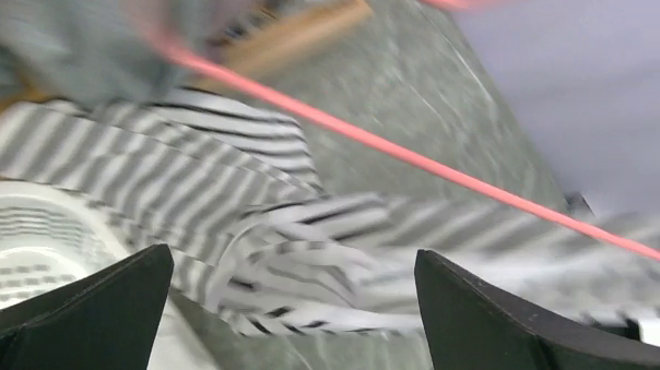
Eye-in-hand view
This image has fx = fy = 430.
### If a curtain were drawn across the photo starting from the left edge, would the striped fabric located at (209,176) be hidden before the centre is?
yes

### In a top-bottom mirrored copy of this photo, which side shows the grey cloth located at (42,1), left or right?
left

